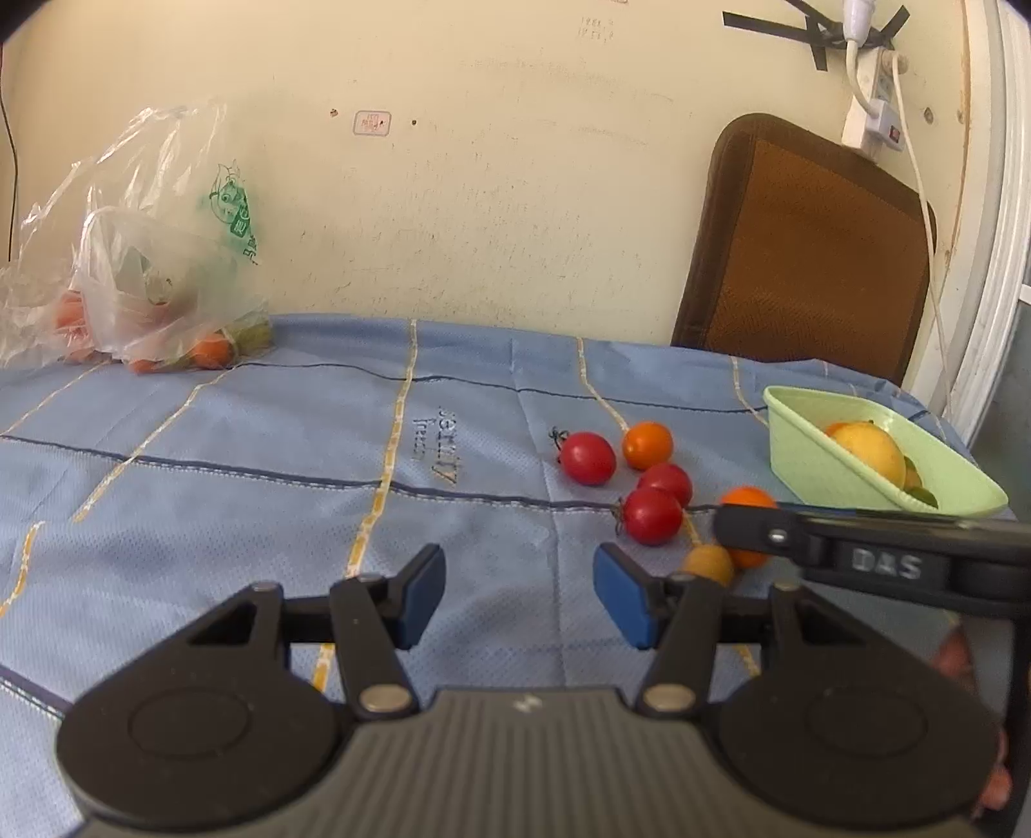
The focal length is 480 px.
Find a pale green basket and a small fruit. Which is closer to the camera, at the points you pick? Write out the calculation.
Pale green basket: pixel (810, 463), depth ≈ 26.7 cm
Small fruit: pixel (671, 478), depth ≈ 24.1 cm
Depths: 24.1 < 26.7
Closer to the camera: small fruit
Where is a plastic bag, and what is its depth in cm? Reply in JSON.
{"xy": [169, 176], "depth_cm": 28.9}
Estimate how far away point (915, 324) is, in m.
0.490
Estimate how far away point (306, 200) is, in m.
0.380
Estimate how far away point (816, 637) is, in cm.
7.6
